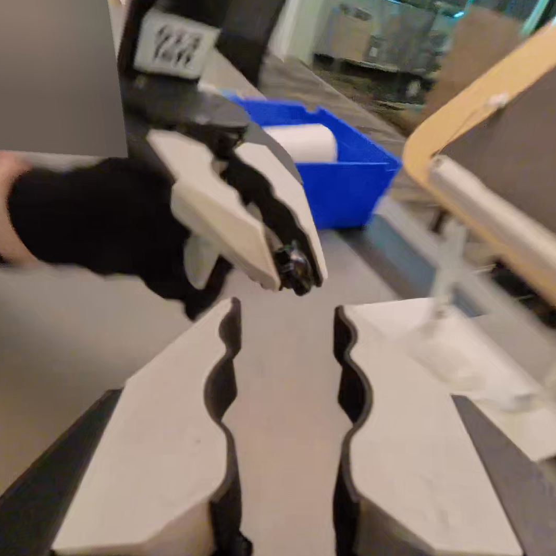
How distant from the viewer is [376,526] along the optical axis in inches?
2.44

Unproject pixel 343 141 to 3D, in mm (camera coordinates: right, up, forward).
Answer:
(104, 206, 706)

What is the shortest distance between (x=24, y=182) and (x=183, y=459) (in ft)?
0.894

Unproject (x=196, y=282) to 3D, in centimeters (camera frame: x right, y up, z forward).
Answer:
(-4.2, -0.4, 22.3)

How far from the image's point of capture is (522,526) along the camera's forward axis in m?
0.060

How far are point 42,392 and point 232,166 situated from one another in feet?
0.725

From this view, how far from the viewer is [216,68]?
1.269 metres

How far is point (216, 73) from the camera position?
1.224 meters

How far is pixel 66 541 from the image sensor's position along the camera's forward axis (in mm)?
58

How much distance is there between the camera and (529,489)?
0.216ft

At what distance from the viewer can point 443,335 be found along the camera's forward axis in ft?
1.536

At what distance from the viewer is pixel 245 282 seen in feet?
1.574

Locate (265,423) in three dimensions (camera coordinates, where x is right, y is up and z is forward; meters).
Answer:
(-0.010, -0.120, 0.326)

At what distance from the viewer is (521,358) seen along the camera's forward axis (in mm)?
476
